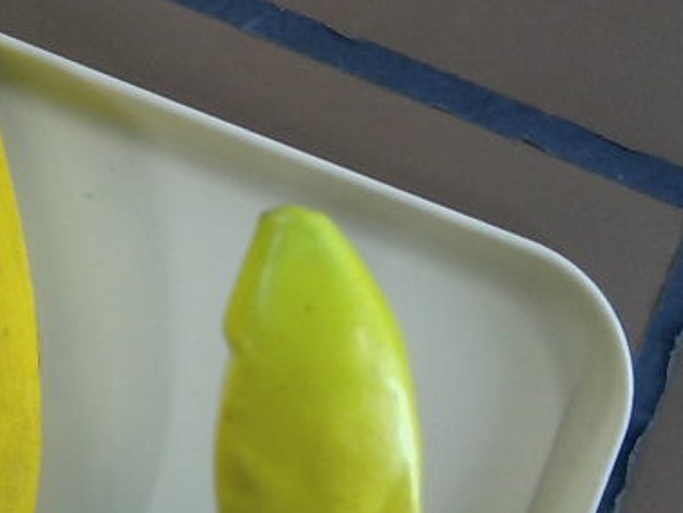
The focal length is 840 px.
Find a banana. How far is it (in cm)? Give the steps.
Pixel: (317, 441)
Edges: (215, 433), (418, 425)
Size in the image = sqrt((418 - 215)^2 + (433 - 425)^2) = 203 px
Real size: about 3.2 cm
Depth = focal length * real size / size in the image = 840 * 3.2 / 203 = 13.2 cm
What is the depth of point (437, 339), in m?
0.208
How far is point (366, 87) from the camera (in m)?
0.216
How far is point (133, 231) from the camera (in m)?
0.215
